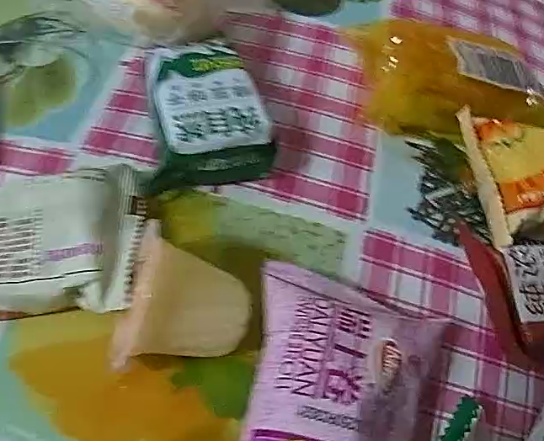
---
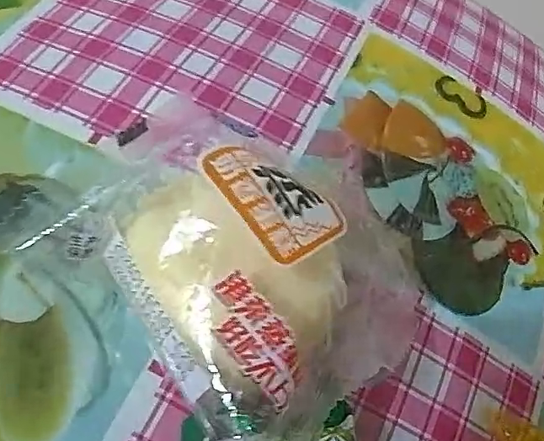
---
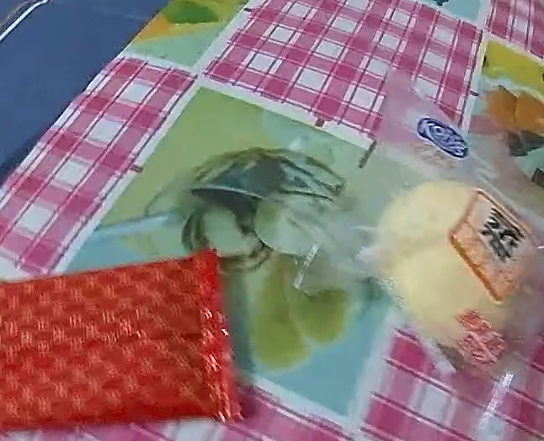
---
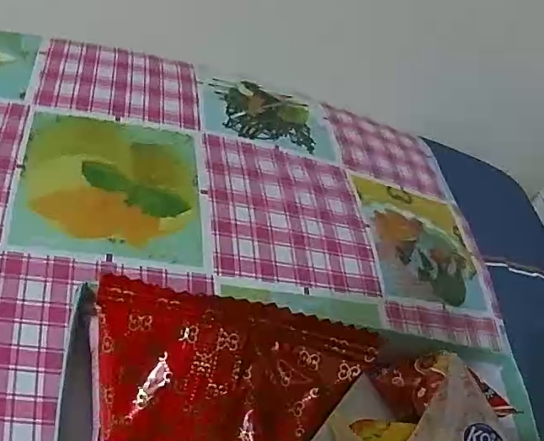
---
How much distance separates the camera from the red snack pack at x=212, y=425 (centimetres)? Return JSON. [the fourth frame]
{"estimate_cm": 9.5}
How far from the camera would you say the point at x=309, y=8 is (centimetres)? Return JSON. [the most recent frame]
{"estimate_cm": 41.9}
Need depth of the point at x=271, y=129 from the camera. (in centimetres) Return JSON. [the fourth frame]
{"estimate_cm": 41.2}
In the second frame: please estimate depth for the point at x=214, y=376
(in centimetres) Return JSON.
{"estimate_cm": 9.7}
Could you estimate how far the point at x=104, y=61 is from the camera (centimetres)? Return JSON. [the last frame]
{"estimate_cm": 38.0}
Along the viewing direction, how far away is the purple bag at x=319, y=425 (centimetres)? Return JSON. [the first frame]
{"estimate_cm": 12.7}
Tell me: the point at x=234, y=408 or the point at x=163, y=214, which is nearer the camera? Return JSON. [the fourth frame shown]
{"estimate": "point at x=234, y=408"}
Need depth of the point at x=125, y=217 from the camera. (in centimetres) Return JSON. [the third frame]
{"estimate_cm": 19.5}
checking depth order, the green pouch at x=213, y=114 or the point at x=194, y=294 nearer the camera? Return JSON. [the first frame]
{"estimate": "point at x=194, y=294"}
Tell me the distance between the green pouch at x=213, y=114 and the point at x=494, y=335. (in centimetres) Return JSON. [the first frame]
{"estimate_cm": 13.9}
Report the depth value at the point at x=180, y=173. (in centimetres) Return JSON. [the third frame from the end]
{"estimate_cm": 10.9}
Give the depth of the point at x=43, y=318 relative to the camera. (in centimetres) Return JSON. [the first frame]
{"estimate_cm": 16.9}
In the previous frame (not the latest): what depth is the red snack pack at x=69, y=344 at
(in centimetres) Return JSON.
{"estimate_cm": 15.3}
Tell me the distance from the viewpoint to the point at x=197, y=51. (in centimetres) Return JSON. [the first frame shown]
{"estimate_cm": 21.3}
